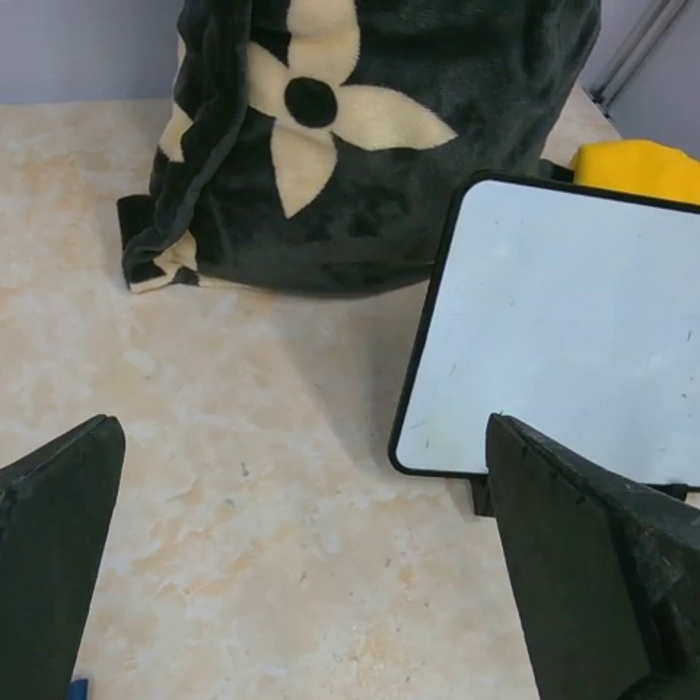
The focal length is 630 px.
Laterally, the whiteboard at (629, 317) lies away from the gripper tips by 21 cm right.
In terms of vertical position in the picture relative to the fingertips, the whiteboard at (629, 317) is further up.
